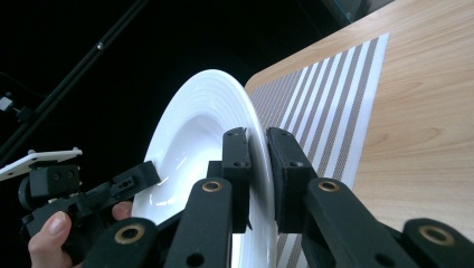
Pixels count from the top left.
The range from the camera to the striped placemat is 34 centimetres.
